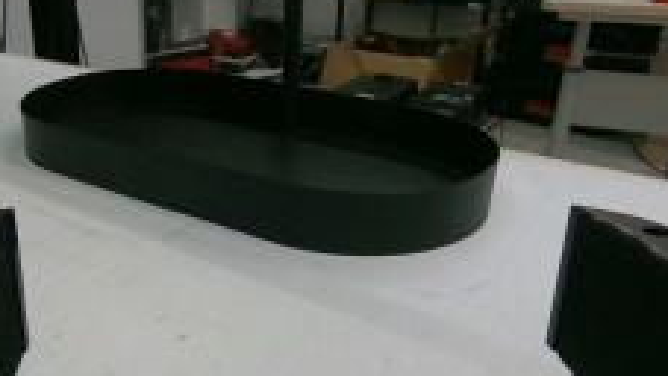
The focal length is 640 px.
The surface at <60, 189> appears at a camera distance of 326 millimetres.
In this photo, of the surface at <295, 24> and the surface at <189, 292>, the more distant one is the surface at <295, 24>.
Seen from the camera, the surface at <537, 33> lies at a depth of 2669 millimetres.
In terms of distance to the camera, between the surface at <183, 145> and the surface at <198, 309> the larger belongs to the surface at <183, 145>.
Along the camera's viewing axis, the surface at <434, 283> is 263 millimetres out.
